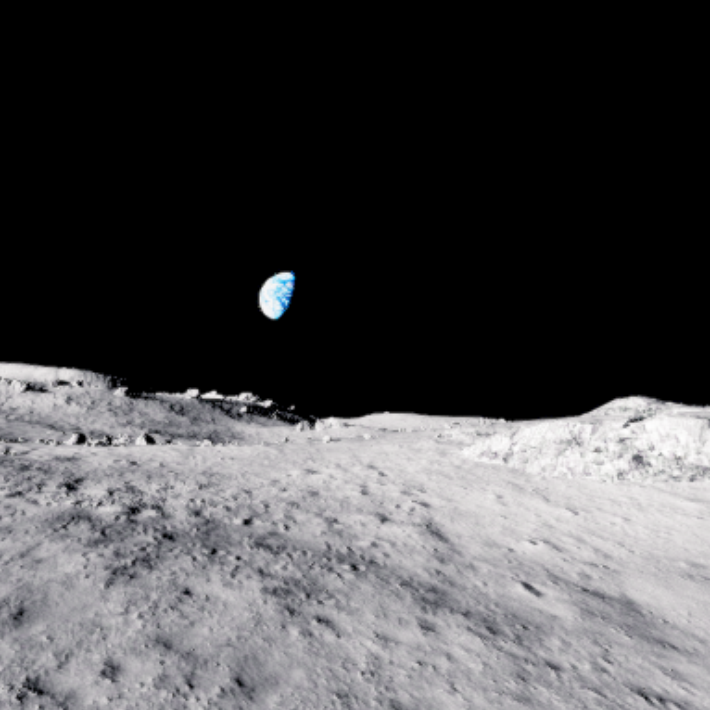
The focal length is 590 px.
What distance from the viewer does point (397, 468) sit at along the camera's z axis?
29306 millimetres

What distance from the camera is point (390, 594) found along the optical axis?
42.1ft

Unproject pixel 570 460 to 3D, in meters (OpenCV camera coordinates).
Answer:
(8.75, 4.47, 25.41)

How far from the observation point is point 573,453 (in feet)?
83.7

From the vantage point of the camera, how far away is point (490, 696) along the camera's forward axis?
9.19m

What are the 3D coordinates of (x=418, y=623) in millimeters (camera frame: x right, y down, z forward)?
(1157, 5198, 11449)

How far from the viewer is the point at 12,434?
213ft

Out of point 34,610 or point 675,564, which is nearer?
point 34,610

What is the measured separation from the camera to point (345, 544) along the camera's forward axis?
16.3m

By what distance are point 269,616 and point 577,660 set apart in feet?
18.0

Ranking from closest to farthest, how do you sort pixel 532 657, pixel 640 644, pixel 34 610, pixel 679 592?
pixel 34 610
pixel 532 657
pixel 640 644
pixel 679 592

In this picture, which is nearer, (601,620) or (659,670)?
(659,670)

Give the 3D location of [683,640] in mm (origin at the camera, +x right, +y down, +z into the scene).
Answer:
(6217, 5522, 11932)

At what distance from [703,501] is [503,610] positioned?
485 inches

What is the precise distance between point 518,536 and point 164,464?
19942 mm

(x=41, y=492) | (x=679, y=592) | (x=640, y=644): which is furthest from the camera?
(x=41, y=492)

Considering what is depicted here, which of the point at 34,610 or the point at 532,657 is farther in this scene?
the point at 532,657

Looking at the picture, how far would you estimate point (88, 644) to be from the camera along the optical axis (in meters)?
8.94

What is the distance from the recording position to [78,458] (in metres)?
32.4

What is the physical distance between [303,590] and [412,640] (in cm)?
277

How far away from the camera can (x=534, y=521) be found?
778 inches

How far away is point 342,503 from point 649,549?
9.83 meters

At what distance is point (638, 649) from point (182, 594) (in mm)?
8629
